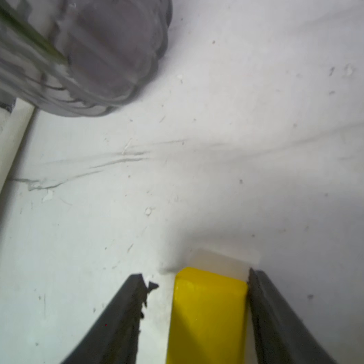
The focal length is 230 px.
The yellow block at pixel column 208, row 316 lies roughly 1 cm from the fingertips.
